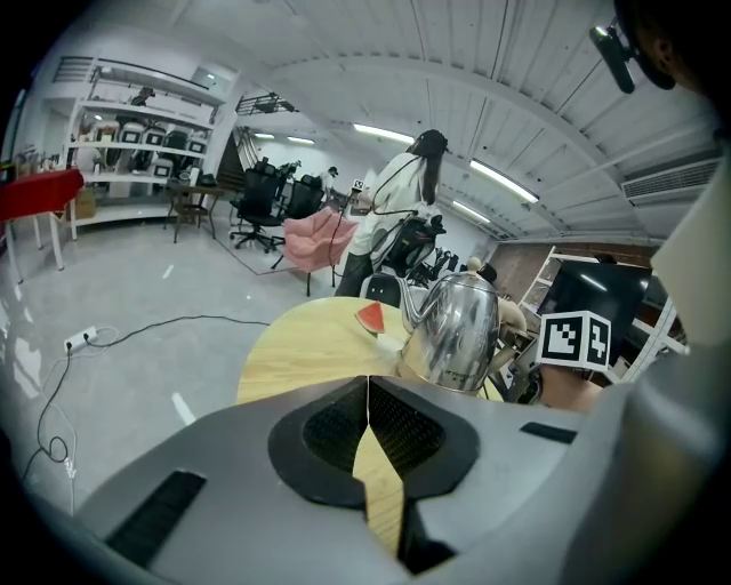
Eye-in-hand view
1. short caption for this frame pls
Gripper facing a round table in a workshop
2. For this image, determine the depth of the kettle at x=464, y=331. A rough figure will do. Tell me briefly.
About 8 in.
3. What's the extra depth of the point at x=275, y=189 beyond the point at x=224, y=290? A rough figure will do. Answer in a sentence.
The gap is 34 in.
4. Give me the range from the camera to the point at x=457, y=197. A rough figure will do. Tell me briefly.
Maybe 173 in.
5. Find the distance between the point at x=506, y=215 and the camera. A rough figure will do. Tell me briefly.
Depth: 147 in.
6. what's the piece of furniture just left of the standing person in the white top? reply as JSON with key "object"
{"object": "pink armchair"}
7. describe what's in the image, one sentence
A fisheye view over a gripper shows a round wooden table with a shiny metal kettle and a red wedge like a watermelon slice, in a large white room with chairs, shelves and people in the background.
